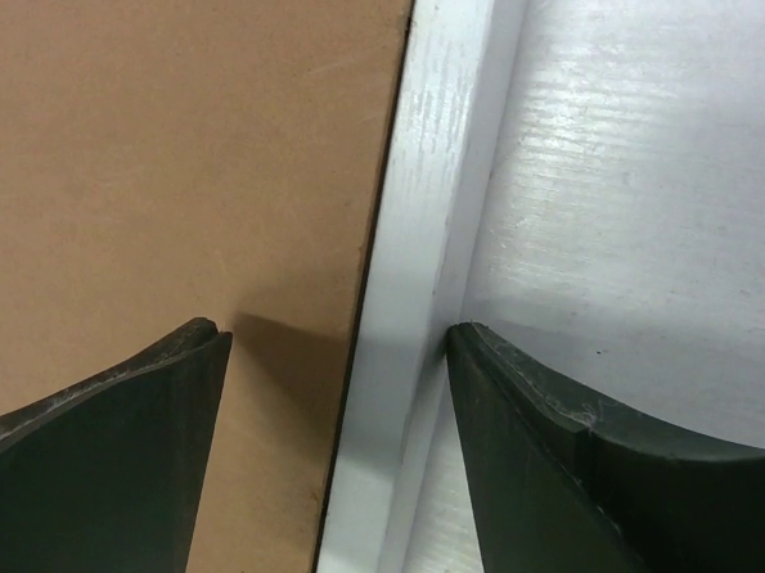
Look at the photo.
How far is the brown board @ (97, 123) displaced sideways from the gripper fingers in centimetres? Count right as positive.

-8.0

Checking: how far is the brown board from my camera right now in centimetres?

18.6

